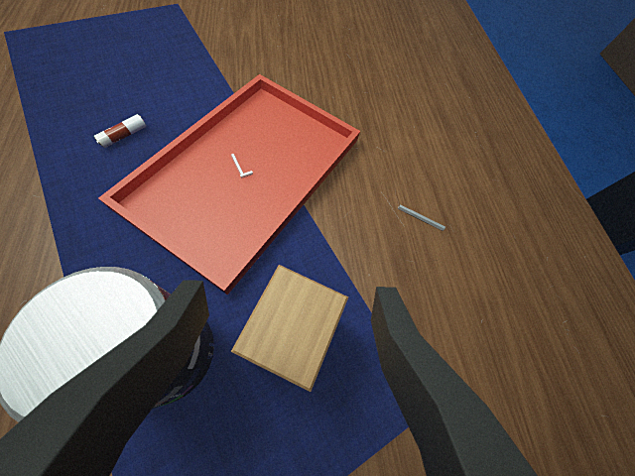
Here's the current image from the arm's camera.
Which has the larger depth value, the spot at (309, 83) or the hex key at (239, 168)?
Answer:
spot at (309, 83)
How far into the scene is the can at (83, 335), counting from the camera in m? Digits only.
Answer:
0.132
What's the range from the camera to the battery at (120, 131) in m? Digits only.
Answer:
0.305
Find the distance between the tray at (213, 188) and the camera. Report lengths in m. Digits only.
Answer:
0.297
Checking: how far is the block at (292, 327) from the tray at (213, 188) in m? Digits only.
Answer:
0.186
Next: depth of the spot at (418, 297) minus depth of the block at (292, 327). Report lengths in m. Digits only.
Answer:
0.098
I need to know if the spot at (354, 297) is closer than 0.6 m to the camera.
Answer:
Yes
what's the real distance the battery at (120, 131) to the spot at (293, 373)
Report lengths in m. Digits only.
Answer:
0.311
